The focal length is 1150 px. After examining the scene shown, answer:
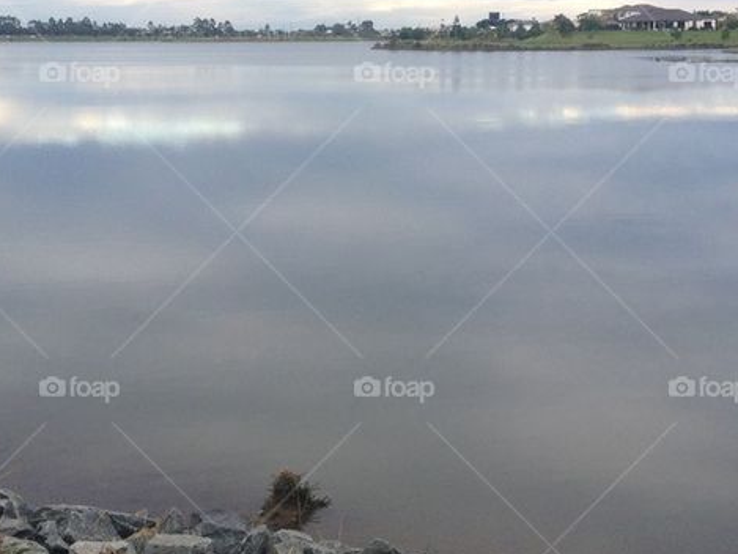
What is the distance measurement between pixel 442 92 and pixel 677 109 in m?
12.7

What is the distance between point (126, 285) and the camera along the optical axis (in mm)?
13445

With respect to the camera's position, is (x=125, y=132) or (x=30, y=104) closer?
(x=125, y=132)

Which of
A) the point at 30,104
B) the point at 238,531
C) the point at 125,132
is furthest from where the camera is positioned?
the point at 30,104

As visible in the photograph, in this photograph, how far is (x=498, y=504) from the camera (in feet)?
25.9

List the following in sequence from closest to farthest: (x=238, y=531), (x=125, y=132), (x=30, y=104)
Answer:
(x=238, y=531) → (x=125, y=132) → (x=30, y=104)

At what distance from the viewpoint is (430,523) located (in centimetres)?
769

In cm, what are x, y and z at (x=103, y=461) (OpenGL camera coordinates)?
(-194, -134, -852)

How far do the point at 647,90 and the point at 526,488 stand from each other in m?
45.0

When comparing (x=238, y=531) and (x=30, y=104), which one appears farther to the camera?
(x=30, y=104)

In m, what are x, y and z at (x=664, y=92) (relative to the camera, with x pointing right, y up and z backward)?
(12.89, 8.06, -49.53)

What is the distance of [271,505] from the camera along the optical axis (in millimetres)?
7865

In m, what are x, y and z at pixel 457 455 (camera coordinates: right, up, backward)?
(0.65, -1.30, -8.62)

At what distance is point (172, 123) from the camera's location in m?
32.6

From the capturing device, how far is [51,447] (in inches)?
345

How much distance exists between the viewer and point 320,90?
49.4 m

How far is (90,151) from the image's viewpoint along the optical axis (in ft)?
85.7

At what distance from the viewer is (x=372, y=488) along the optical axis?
322 inches

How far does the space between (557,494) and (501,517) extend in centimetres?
51

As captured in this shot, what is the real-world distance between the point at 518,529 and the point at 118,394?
3817 mm

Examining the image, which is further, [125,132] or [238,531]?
[125,132]

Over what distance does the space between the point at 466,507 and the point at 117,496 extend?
2365 millimetres

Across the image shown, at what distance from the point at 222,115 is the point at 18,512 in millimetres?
28622
